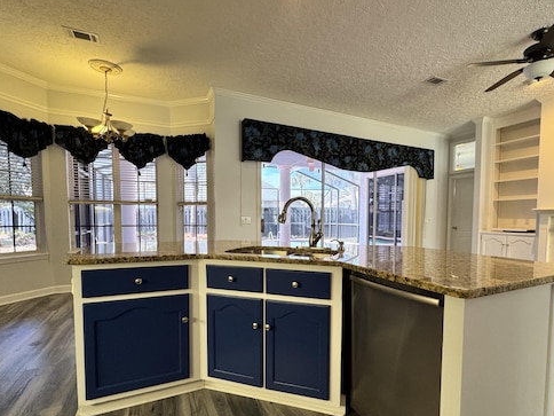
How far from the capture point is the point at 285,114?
4.84 metres

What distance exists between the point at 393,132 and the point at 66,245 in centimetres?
552

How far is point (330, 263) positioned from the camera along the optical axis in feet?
5.21

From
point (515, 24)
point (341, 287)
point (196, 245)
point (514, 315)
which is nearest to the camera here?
point (514, 315)

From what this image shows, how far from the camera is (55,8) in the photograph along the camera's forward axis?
298cm

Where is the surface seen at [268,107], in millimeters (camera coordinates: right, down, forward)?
(-92, -1436, 4739)

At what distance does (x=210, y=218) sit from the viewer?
15.9 feet

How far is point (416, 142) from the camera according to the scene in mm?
5903

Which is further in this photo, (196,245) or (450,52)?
(450,52)

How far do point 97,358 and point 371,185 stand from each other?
5748 mm

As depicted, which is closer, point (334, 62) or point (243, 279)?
point (243, 279)

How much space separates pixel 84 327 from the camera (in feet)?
5.73

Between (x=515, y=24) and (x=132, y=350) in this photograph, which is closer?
(x=132, y=350)

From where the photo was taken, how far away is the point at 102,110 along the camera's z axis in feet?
16.1

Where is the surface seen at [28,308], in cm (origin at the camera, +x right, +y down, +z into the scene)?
(-291, 122, 393)

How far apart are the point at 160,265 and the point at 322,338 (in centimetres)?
102

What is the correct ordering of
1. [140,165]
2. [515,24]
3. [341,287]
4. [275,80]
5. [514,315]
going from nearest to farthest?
[514,315] → [341,287] → [515,24] → [275,80] → [140,165]

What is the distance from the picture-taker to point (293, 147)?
4806mm

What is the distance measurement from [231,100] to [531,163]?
4924 millimetres

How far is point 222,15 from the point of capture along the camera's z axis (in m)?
2.94

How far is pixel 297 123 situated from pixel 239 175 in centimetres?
123

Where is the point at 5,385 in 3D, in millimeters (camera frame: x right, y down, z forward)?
(-1775, 1181, 2157)

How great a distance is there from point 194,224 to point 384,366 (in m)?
4.19
